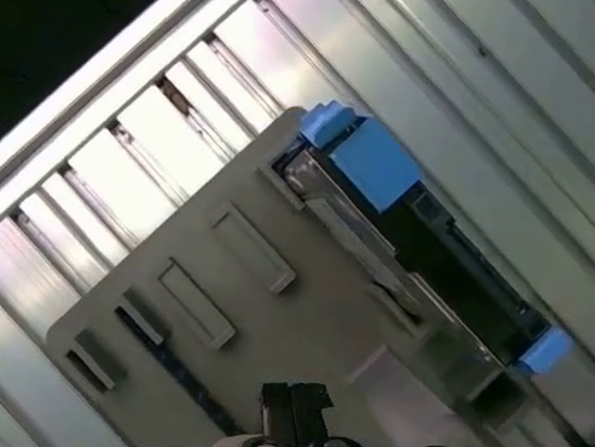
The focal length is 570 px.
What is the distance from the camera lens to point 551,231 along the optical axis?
0.36 meters

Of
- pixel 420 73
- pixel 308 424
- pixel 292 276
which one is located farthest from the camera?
pixel 420 73

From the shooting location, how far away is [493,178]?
35.5 cm

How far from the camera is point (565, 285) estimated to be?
36.1 centimetres

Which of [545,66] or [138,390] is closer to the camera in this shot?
[138,390]

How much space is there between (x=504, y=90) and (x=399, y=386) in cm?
19.2

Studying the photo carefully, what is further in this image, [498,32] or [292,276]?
[498,32]

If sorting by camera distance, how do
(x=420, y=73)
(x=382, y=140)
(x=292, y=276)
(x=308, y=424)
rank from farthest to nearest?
(x=420, y=73)
(x=292, y=276)
(x=382, y=140)
(x=308, y=424)

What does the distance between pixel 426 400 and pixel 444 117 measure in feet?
0.56

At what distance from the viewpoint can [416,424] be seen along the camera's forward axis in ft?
1.14

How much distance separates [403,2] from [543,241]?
0.17 metres

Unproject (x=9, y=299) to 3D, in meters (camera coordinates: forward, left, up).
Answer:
(0.331, 0.174, -0.046)

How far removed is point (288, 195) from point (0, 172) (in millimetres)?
178

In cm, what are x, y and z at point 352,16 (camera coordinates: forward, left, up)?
(34.6, -3.4, 12.8)

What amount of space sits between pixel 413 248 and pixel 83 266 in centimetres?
22.0

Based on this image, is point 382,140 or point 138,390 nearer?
point 382,140

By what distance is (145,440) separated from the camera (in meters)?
0.33

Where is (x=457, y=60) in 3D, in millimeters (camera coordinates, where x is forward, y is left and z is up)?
(352, -99, 101)

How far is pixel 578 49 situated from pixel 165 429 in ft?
1.12

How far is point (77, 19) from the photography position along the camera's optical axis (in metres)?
1.11

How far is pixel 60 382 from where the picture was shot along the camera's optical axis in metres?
0.33

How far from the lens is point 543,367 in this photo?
188mm

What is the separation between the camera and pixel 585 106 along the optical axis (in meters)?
0.36
